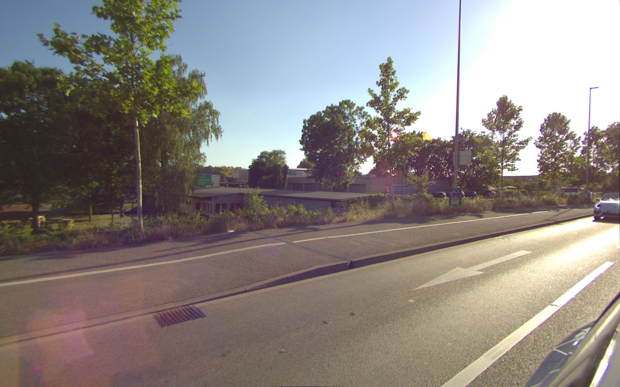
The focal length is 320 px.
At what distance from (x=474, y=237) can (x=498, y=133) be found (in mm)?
19118

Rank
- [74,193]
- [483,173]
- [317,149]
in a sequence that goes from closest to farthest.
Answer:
1. [74,193]
2. [317,149]
3. [483,173]

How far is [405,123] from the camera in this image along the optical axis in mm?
15111

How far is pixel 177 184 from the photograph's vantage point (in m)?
31.5

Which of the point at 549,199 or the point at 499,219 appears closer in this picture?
the point at 499,219

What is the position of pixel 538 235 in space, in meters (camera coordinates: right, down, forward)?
(7.41, 1.40, 10.22)

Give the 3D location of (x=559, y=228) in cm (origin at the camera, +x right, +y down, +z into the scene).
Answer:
(949, 141, 1201)

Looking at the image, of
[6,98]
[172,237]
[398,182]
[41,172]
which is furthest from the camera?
[398,182]

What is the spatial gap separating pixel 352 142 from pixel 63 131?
1354 inches

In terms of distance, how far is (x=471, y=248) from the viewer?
800 centimetres

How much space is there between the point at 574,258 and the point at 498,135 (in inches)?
817

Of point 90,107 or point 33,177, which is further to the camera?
point 33,177

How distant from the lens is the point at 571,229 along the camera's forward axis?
1173 cm

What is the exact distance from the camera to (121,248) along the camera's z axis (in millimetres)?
6743

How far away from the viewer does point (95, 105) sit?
26.6 ft

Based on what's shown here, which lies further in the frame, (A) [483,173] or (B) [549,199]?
(A) [483,173]

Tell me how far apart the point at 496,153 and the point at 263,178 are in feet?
167

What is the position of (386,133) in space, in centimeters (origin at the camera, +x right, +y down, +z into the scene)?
(408, -276, 1619)

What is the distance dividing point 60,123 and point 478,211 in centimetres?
3153

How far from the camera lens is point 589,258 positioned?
6799mm

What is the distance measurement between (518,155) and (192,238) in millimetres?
23945

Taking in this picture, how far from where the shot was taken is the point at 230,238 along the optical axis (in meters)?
7.90

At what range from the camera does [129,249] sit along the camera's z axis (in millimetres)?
6803
